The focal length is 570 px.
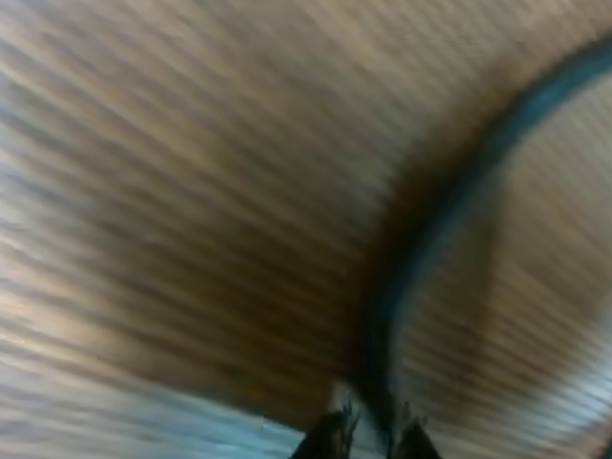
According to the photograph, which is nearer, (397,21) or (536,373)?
(397,21)

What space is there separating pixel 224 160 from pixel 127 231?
1.5 cm

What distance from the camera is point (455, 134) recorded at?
0.084 meters

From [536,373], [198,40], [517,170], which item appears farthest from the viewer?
[536,373]

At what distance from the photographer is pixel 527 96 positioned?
0.085m

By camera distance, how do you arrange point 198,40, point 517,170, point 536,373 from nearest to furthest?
point 198,40 < point 517,170 < point 536,373

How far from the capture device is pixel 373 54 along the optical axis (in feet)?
0.248

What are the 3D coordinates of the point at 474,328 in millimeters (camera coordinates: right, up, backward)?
(32, -18, -102)

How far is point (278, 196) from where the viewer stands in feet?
0.262

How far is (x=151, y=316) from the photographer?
3.20 inches

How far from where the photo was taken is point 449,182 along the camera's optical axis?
0.287 feet

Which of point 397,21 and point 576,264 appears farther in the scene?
point 576,264

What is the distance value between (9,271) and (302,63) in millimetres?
44

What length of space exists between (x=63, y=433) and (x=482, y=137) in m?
0.076

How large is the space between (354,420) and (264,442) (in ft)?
0.055

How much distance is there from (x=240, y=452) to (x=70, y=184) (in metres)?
0.053

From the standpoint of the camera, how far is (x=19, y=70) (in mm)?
65

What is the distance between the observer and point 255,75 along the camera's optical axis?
7.2 centimetres

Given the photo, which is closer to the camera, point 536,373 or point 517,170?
point 517,170

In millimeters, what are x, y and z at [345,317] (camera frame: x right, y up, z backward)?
(7, -14, -92)

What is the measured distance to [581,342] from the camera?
11.4 cm

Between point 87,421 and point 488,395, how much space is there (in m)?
0.074

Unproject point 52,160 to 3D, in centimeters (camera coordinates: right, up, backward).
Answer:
(-2.9, 0.8, -7.0)
